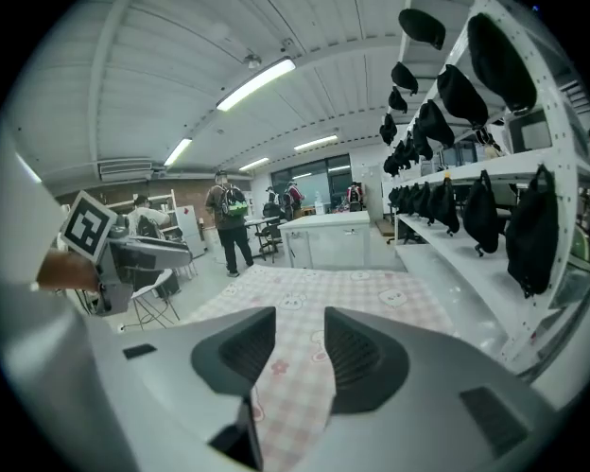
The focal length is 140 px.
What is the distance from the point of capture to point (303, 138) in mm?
3243

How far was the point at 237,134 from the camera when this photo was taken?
8.544ft

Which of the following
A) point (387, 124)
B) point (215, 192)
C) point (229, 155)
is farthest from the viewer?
point (229, 155)

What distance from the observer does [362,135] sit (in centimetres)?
336.3

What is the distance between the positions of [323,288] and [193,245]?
3799mm

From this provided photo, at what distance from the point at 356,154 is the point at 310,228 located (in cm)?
399.7

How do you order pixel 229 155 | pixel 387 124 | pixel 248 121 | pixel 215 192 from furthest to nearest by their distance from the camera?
pixel 229 155
pixel 248 121
pixel 215 192
pixel 387 124

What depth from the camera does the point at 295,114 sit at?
90.89 inches

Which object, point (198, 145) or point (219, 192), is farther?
point (198, 145)

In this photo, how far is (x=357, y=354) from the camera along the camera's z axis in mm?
65

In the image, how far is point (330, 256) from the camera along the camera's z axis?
2299mm

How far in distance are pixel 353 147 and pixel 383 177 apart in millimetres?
1292

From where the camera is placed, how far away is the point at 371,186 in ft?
12.25

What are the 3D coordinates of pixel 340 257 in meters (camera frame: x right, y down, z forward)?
(0.731, 0.346, 2.180)

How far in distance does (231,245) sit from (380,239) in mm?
2692

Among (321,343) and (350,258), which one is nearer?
(321,343)

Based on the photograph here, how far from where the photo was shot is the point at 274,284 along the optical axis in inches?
20.38

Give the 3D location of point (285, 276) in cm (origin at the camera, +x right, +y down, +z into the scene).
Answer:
(-4.0, 16.4, 55.6)

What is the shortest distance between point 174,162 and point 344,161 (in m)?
4.81

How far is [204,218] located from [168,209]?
1.11 m

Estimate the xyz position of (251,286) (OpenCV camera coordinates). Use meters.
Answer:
(-0.170, 0.197, 0.530)

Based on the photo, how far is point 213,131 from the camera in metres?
2.21
